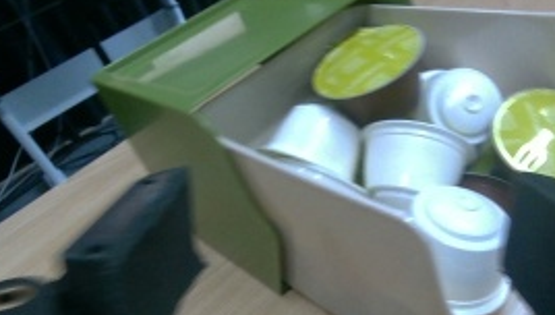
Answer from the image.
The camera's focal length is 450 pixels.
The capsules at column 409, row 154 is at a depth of nineteen centimetres.
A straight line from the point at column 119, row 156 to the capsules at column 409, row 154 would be thirty-seven centimetres long.
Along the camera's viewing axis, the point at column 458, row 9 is twenty-two centimetres out.
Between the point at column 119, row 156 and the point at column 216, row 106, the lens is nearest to the point at column 216, row 106.
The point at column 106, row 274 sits seven centimetres from the camera.
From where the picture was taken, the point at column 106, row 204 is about forty-one centimetres away.
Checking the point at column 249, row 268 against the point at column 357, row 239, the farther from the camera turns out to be the point at column 249, row 268.
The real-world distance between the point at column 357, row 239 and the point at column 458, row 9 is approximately fourteen centimetres.
